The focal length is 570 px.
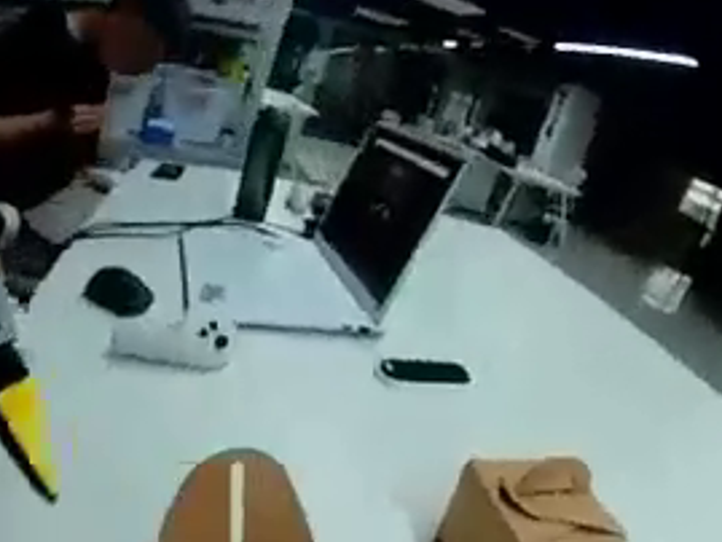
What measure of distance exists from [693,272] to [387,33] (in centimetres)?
405.6

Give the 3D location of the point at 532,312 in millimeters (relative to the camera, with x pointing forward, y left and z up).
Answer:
(1065, -333, -76)

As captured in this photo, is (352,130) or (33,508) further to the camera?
(352,130)

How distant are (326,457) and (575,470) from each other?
221 millimetres

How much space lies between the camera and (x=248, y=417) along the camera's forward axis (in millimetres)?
513

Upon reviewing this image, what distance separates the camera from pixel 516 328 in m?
0.958

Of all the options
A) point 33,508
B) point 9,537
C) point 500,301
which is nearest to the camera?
point 9,537

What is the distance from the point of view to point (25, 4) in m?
1.830

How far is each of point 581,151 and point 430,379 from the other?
18.304 feet

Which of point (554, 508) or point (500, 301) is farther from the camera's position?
point (500, 301)

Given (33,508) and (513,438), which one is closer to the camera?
(33,508)

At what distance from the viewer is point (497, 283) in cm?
121.0

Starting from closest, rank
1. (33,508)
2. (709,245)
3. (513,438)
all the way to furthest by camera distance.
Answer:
(33,508), (513,438), (709,245)

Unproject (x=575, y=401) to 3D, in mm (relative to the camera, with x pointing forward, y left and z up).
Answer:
(734, -299, -177)

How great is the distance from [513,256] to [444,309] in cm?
66.8

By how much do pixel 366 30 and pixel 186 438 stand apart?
20.256 ft

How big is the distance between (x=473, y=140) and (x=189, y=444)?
6043mm

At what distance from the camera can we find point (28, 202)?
124.8 centimetres

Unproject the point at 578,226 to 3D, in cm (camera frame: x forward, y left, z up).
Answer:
(563.5, -224.7, 52.2)

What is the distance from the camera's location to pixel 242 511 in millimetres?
209

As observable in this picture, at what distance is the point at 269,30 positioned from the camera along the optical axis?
1.975 metres

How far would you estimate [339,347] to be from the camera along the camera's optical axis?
0.703 m

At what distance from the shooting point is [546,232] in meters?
5.889
